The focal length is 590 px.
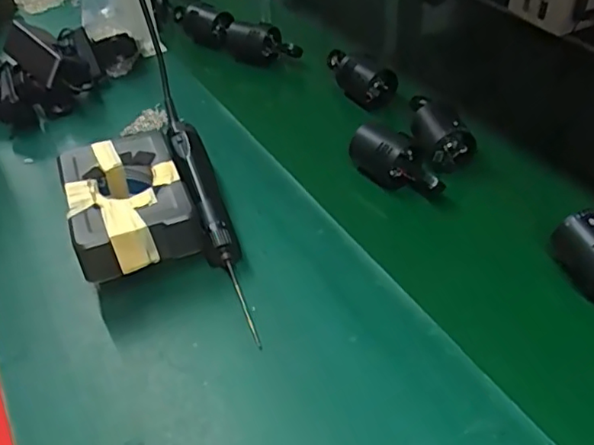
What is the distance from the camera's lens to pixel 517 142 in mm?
1028

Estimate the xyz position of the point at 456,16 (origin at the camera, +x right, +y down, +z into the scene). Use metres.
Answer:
(0.351, -0.454, 1.305)

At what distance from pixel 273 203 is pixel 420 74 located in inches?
32.88

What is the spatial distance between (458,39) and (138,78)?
0.770 metres

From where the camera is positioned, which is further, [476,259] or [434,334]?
[476,259]

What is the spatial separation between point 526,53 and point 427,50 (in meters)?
0.411

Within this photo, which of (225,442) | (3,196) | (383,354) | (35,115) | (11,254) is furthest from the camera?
(35,115)

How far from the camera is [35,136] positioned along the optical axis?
2.596 ft

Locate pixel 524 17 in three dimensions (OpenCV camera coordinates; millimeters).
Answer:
(365, -330, 953)

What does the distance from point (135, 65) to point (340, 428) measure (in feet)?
2.199

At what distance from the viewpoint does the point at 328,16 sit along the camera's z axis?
59.48 inches

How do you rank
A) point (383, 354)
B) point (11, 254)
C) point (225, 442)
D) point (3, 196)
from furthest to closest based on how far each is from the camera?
point (3, 196), point (11, 254), point (383, 354), point (225, 442)

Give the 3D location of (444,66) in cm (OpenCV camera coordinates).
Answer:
(34.6, -36.4, 138.7)

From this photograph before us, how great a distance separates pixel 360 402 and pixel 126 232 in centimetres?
24.8

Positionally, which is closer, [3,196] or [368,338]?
[368,338]

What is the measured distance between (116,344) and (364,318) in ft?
0.737

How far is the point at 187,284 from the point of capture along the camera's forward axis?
57.3 centimetres

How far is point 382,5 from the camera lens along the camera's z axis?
1.455m

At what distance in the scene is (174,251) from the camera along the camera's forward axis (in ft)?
1.830

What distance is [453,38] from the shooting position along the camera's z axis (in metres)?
1.341

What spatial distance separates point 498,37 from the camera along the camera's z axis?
39.63 inches

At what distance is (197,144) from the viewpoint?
694mm

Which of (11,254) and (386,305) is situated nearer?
(386,305)
